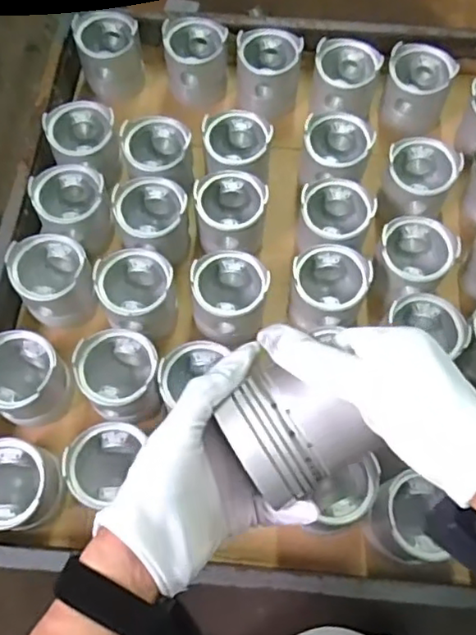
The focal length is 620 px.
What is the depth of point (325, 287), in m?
0.68
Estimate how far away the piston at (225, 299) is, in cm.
71.2
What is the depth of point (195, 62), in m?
0.83
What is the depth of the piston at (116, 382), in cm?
66.9
